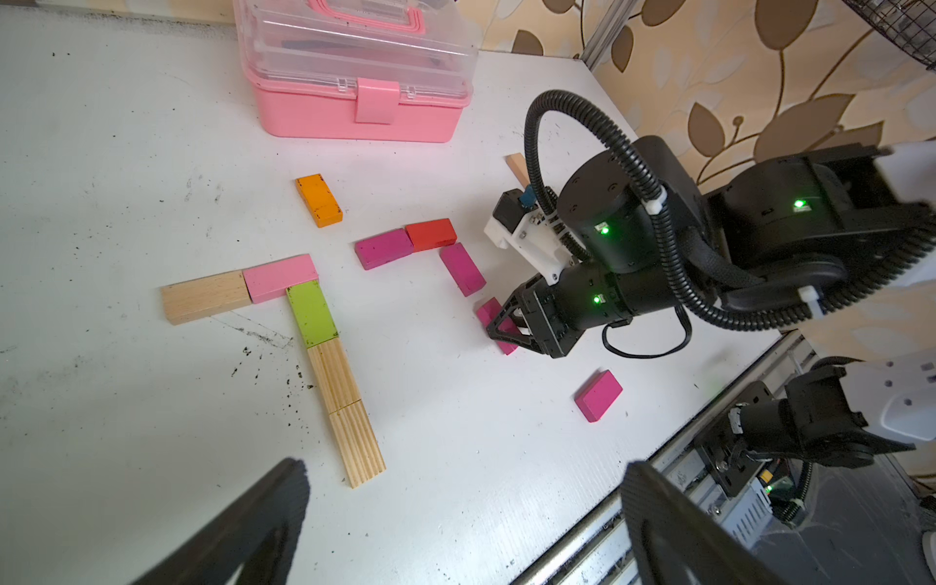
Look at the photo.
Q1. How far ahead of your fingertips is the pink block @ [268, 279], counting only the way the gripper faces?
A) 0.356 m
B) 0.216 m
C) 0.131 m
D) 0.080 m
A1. B

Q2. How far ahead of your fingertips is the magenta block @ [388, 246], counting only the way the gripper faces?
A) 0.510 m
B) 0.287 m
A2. B

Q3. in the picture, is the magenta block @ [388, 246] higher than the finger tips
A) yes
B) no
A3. A

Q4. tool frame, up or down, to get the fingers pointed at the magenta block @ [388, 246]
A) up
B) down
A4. B

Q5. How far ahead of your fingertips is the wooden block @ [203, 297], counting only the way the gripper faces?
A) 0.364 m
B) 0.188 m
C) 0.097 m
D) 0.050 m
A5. B

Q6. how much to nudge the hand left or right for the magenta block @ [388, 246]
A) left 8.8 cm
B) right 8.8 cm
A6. A

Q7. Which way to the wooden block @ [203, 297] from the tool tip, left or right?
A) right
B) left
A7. B

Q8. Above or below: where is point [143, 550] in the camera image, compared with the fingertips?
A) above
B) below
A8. B

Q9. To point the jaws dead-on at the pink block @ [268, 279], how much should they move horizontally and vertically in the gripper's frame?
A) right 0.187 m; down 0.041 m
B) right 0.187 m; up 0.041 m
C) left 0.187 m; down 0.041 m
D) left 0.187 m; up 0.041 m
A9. C

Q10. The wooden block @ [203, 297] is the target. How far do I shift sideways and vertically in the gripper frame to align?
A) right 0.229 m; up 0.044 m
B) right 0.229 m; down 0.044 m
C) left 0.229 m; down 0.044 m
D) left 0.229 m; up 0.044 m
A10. C

